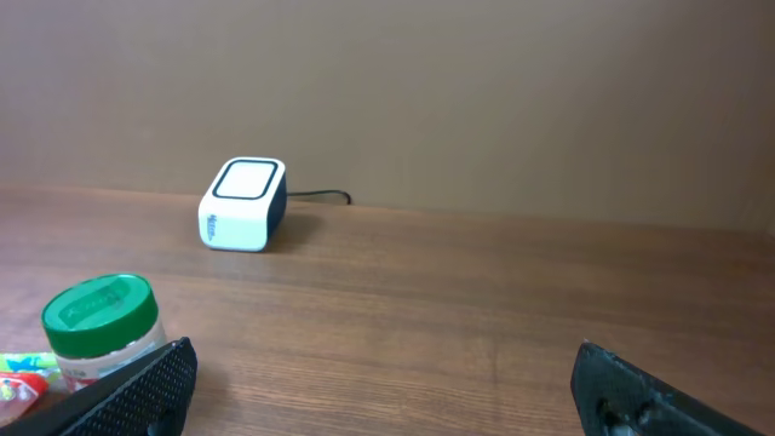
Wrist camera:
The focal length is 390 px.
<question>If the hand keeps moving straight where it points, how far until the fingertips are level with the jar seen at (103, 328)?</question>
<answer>12.4cm</answer>
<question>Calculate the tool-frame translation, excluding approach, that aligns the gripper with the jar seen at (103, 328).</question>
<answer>left by 18.1cm, down by 9.8cm</answer>
